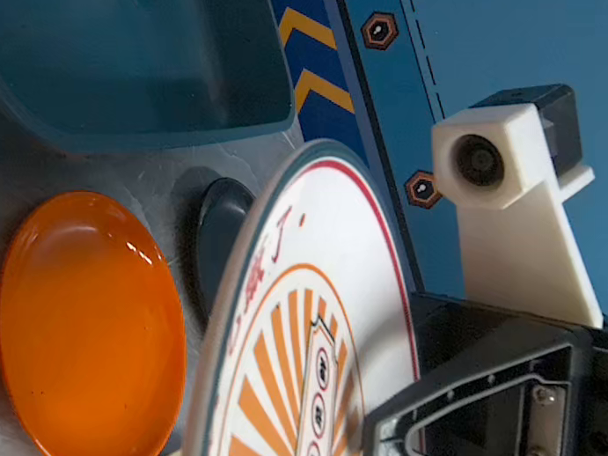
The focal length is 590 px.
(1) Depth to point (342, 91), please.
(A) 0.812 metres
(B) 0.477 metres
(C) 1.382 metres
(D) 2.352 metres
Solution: A
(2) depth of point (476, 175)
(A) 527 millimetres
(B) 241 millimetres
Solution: B
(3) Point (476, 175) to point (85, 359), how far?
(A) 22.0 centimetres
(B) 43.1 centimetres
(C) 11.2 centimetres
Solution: A
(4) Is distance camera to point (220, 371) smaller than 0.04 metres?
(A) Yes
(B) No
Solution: B
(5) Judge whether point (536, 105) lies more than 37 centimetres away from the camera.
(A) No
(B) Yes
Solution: A
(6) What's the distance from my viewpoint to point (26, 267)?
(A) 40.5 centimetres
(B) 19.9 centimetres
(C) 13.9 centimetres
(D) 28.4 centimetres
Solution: D
